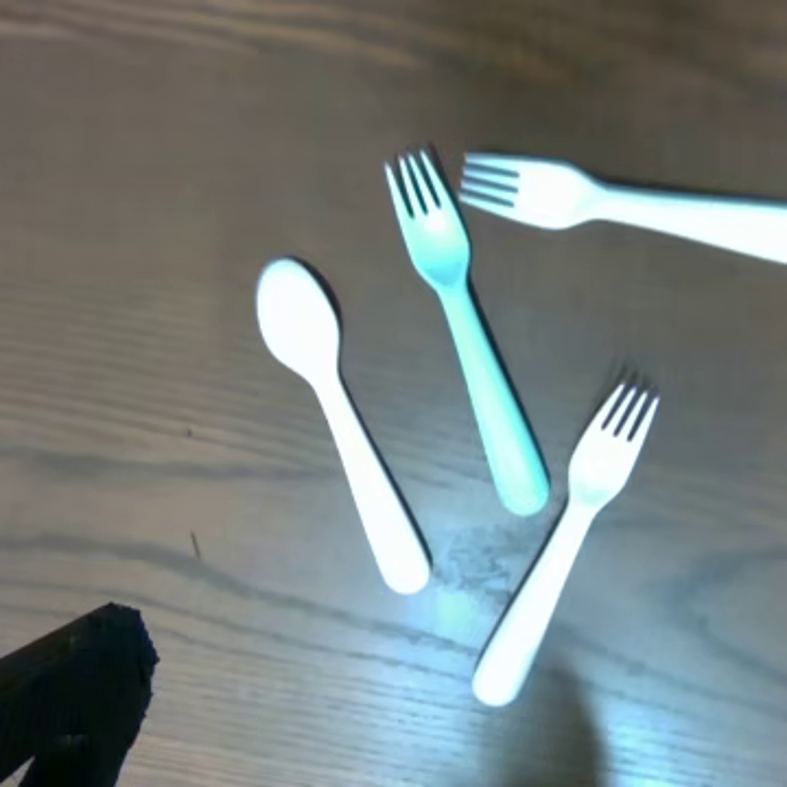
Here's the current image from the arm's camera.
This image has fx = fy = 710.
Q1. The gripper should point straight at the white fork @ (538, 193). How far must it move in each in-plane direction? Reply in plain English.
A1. The offset is 27 mm to the right and 17 mm up.

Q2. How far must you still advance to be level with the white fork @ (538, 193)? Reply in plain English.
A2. 235 mm in the pointing direction.

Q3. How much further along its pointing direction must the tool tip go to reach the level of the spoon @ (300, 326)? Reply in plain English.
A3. Around 226 mm forward.

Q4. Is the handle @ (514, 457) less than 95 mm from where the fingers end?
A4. No.

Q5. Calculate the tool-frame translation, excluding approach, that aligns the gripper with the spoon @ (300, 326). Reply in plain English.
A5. The alignment correction needed for the spoon @ (300, 326) in the gripper's frame is 77 mm to the left and 40 mm down.

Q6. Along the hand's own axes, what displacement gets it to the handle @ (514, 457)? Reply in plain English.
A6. Using the gripper's own axes, the move from the fingertips to the handle @ (514, 457) is 18 mm to the right, 89 mm down and 196 mm forward.

